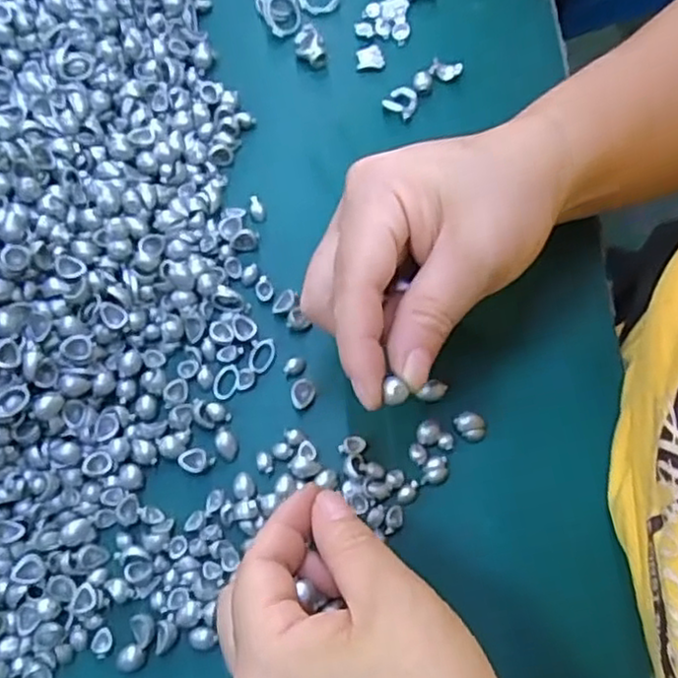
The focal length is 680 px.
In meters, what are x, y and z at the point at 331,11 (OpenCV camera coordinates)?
(-0.004, -0.170, 0.383)

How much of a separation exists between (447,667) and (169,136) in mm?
269

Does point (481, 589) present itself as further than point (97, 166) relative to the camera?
No

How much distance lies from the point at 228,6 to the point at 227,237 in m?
0.14

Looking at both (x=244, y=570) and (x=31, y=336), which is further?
(x=31, y=336)

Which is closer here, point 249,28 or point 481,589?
point 481,589

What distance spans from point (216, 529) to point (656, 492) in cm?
16.7

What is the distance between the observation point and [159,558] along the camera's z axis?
26.6cm

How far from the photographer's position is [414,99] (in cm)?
35.8

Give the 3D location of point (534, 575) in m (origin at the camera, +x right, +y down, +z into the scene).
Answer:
(0.083, 0.100, 0.277)

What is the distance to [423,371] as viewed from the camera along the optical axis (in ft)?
0.79

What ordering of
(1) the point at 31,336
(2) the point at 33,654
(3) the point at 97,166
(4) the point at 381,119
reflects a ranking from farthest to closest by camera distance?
1. (4) the point at 381,119
2. (3) the point at 97,166
3. (1) the point at 31,336
4. (2) the point at 33,654

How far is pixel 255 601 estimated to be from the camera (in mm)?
198

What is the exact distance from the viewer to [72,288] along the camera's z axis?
0.29m

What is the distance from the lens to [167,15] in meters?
0.37

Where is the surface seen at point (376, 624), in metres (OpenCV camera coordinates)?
(0.011, 0.082, 0.187)

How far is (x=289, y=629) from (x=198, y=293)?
16.9 cm

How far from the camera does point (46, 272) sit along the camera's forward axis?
11.68 inches

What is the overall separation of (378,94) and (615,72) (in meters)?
0.12

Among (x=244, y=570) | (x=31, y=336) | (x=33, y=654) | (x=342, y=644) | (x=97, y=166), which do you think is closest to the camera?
(x=342, y=644)

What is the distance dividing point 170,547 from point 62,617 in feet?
0.16

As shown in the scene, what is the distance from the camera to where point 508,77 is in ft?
1.22

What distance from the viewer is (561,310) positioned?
31.7cm
